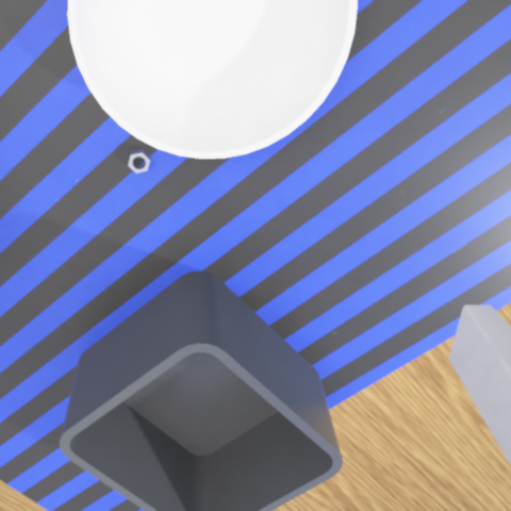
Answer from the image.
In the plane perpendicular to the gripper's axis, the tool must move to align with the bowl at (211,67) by 0.02m right and 0.00m up.
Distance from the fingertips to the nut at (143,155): 0.20m.
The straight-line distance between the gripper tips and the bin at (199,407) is 0.29m.
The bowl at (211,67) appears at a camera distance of 0.27m.
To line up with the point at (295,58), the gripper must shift right.
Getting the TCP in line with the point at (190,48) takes 0.01m right and 0.01m up.
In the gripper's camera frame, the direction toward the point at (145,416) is down.
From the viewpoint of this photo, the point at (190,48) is 0.26m away.
